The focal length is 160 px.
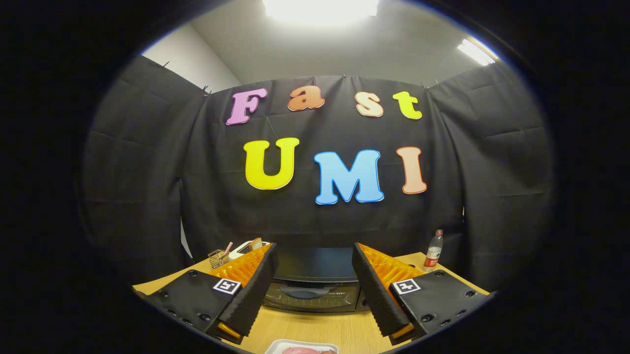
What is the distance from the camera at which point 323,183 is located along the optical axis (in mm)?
820

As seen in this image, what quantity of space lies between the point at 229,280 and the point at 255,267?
0.030 metres

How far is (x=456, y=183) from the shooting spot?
0.721 meters

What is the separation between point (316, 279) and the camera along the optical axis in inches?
11.81

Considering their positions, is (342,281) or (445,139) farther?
(445,139)

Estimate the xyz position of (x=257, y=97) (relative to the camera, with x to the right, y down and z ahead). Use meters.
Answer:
(-0.461, -0.741, 0.986)

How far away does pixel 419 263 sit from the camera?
1.796 feet

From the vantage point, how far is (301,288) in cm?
27.9

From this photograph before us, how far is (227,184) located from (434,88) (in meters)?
1.775

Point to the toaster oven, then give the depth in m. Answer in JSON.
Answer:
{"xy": [313, 289], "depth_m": 0.277}

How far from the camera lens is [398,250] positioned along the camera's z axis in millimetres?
739

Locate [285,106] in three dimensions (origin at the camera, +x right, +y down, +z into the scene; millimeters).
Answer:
(-223, -579, 936)

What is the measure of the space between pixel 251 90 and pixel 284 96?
332 mm

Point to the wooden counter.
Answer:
(320, 332)

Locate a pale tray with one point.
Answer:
(283, 345)

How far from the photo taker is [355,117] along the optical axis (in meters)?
0.896

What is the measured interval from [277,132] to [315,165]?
33.8 centimetres

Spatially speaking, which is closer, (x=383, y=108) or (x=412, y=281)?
(x=412, y=281)

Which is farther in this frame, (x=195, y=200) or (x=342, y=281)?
(x=195, y=200)

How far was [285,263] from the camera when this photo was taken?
1.270 ft
